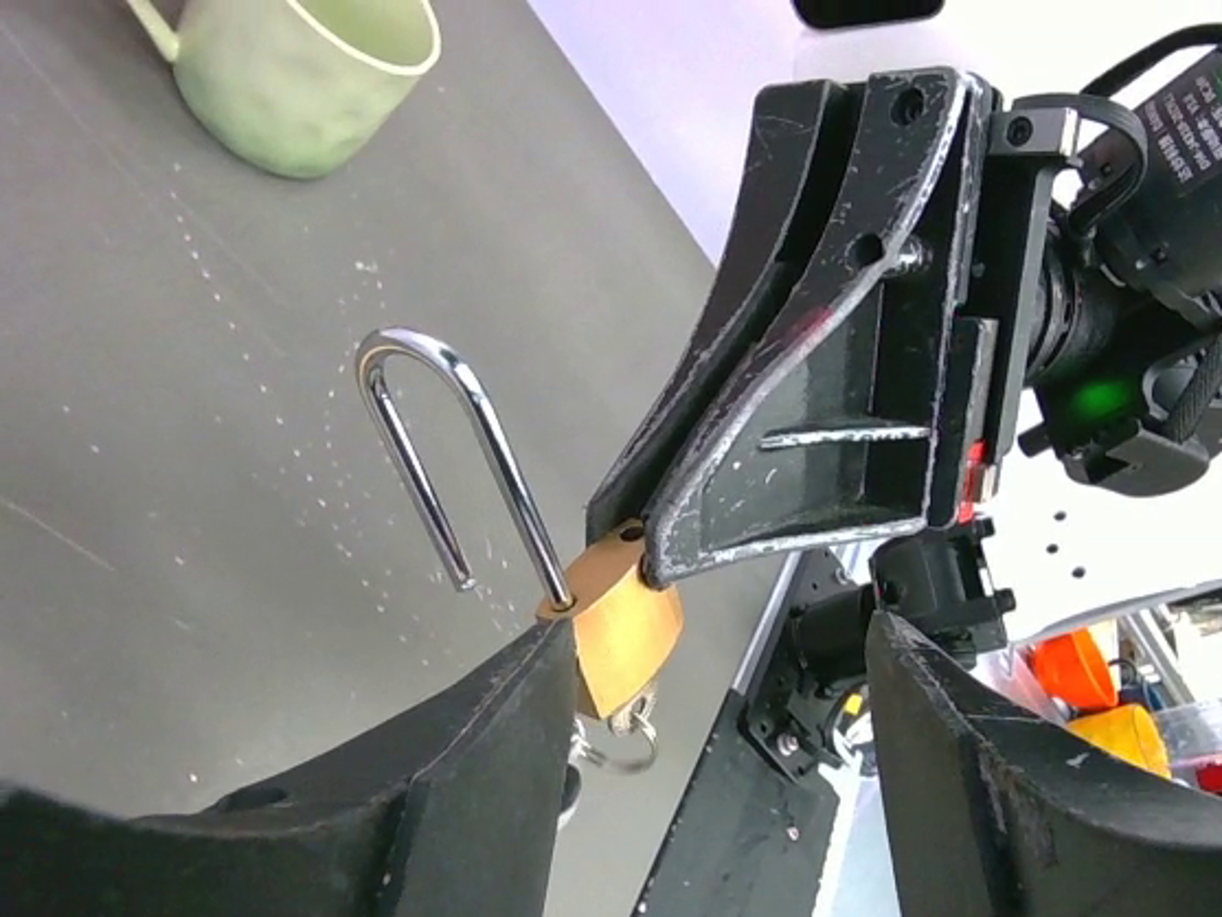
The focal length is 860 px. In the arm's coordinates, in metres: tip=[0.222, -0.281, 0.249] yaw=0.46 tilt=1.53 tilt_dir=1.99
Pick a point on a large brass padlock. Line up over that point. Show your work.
Large brass padlock: at (626, 624)
Spot straight below the gripper: (623, 682)
Error right in the image ≈ -0.005 m
Error up in the image ≈ 0.009 m
Image right, in the arm's axes = (cos(yaw), sin(yaw)) = (cos(0.46), sin(0.46)) = (0.896, 0.444)
Image up, in the arm's axes = (-sin(yaw), cos(yaw)) = (-0.444, 0.896)
Move = error right · image right + error up · image up = -0.005 · (0.896, 0.444) + 0.009 · (-0.444, 0.896) = (-0.008, 0.006) m
Goal = tip + move = (0.222, -0.281) + (-0.008, 0.006) = (0.214, -0.275) m
Distance to move = √((-0.008)² + 0.006²) = 0.010 m
Lined up to begin with (within 0.02 m)? 0.010 < 0.02, so yes
